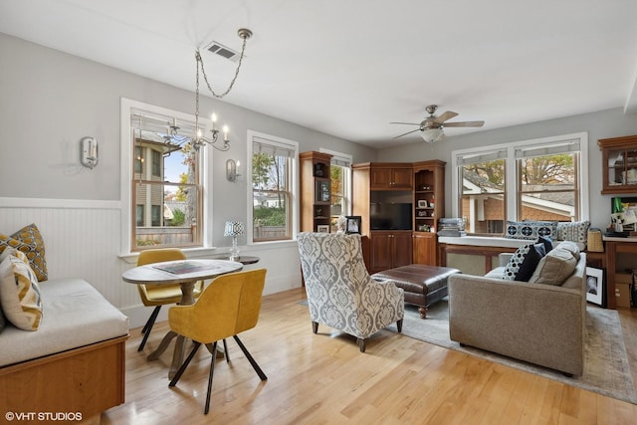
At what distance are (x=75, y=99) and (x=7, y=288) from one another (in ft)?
7.21

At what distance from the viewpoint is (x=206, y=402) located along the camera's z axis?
6.31ft

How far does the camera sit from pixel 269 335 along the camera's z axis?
10.2 ft

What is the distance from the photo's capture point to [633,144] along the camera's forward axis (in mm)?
4168

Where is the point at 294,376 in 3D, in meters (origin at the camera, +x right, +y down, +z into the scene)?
(-0.18, 1.21, 2.35)

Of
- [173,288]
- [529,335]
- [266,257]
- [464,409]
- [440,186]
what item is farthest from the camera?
[440,186]

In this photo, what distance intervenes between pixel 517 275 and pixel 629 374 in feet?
3.25

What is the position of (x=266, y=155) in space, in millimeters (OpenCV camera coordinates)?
(-809, -879, 4922)

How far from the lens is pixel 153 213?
370 cm

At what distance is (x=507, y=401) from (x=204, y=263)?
2481mm

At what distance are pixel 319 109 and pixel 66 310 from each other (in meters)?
3.74

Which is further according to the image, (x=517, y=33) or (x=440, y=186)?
(x=440, y=186)

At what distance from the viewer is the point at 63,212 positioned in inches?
117

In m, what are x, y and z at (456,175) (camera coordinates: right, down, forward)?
(2.62, -0.70, 6.04)

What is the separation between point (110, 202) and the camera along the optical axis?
10.7 feet

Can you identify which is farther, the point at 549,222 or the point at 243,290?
the point at 549,222

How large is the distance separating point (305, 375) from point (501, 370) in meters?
1.49

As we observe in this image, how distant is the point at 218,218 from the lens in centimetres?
419

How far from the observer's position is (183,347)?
2447 millimetres

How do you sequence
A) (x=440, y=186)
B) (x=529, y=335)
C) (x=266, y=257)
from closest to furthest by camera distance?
1. (x=529, y=335)
2. (x=266, y=257)
3. (x=440, y=186)

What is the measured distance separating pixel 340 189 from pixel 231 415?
4.95 metres

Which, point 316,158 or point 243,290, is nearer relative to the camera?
point 243,290

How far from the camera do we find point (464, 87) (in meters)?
3.76
